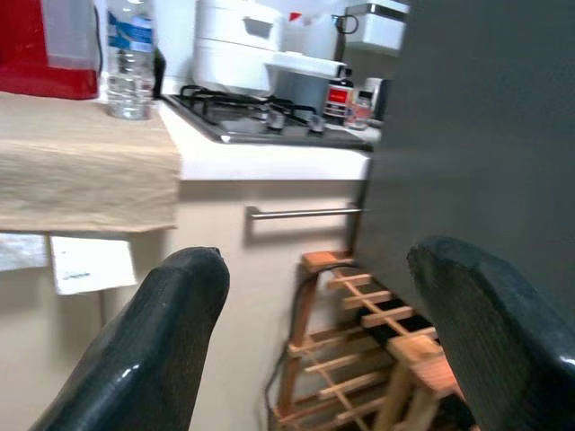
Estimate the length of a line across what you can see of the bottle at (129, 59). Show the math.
True size ≈ 5.9 cm
Opposite edges: (109, 59), (153, 59)
Size in the image = 153 - 109 = 44 px
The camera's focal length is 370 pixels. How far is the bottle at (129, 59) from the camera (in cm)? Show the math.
Distance from the camera = focal length * true size / size in the image = 370 * 5.9 / 44 = 49.6 cm
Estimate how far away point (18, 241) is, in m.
0.361
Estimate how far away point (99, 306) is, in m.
0.467
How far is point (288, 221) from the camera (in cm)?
54.9
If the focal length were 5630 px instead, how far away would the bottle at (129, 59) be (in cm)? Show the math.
Distance from the camera = focal length * true size / size in the image = 5630 * 5.9 / 44 = 754.9 cm
